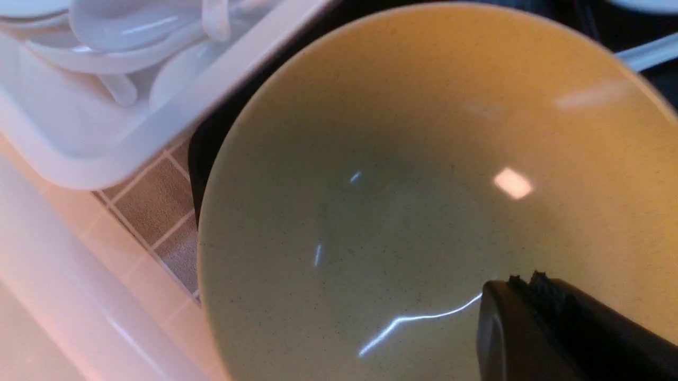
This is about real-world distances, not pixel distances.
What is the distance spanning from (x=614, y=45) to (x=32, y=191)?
15.00 inches

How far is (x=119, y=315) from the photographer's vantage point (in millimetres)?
296

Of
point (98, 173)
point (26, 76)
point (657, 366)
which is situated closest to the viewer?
point (657, 366)

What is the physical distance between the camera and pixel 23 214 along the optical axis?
0.311 m

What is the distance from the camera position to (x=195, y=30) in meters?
0.276

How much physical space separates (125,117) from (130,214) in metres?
0.061

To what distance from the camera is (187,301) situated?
11.54 inches

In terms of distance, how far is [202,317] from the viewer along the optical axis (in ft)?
0.959

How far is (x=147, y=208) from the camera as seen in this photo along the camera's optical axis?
0.301 m

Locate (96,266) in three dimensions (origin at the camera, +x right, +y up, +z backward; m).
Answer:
(-0.154, -0.044, -0.302)

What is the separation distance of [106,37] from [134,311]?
165 millimetres

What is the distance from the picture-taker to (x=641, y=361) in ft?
0.279

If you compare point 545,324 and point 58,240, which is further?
point 58,240

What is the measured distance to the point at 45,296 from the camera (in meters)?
0.300

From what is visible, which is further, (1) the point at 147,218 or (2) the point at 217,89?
(1) the point at 147,218

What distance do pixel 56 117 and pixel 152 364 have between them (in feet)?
0.509

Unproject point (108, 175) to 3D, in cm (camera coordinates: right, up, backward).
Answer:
(-10.4, 0.9, -21.5)

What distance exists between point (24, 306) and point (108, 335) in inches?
2.31

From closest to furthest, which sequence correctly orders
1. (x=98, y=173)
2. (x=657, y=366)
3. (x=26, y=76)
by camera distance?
(x=657, y=366) → (x=98, y=173) → (x=26, y=76)

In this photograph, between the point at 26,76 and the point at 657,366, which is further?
the point at 26,76

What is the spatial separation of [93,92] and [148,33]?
0.050m

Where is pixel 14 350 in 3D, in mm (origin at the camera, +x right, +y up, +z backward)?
(-204, -96, -298)

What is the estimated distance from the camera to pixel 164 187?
0.300 meters
